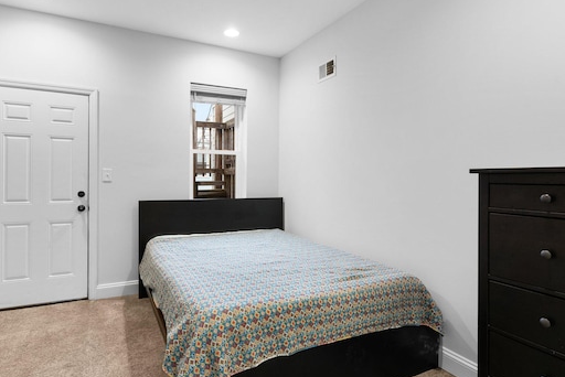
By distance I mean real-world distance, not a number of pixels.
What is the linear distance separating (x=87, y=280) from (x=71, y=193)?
86cm

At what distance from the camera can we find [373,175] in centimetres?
276

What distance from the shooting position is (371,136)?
9.12 feet

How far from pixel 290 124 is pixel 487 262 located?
2.74 meters

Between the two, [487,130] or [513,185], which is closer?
[513,185]

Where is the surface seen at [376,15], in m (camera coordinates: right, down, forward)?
(0.74, -1.37, 2.69)

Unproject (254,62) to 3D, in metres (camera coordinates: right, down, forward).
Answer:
(-0.34, -1.51, 3.94)

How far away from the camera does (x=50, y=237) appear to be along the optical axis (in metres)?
2.99

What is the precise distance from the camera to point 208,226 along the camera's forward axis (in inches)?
140

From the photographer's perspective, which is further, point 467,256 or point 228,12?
point 228,12

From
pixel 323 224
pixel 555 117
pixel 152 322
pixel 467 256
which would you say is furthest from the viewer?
pixel 323 224

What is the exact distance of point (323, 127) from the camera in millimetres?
3342

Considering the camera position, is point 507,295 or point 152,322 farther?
point 152,322

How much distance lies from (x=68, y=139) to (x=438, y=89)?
3.13m

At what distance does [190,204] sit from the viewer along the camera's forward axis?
3.47 metres

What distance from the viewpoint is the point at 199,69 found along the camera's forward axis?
3.59 m

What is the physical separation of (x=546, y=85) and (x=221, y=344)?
2.00 m

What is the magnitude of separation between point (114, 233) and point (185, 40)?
216cm

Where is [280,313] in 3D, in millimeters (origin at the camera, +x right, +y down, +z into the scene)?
(-14, 625, 1710)

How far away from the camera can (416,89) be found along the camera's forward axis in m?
2.38

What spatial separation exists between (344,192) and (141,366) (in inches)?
81.1

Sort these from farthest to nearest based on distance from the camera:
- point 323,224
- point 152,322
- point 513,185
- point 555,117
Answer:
point 323,224, point 152,322, point 555,117, point 513,185

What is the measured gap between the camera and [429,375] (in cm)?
219
